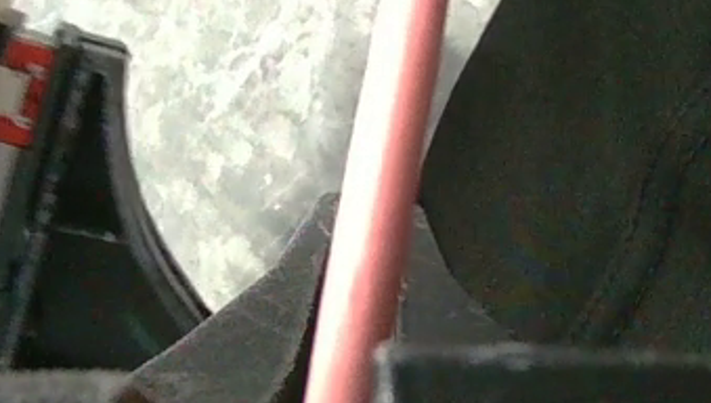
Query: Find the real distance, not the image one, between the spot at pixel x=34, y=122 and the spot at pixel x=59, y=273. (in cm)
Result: 3.8 cm
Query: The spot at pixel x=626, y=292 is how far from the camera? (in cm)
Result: 18.1 cm
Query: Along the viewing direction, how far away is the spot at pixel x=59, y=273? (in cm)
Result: 20.2 cm
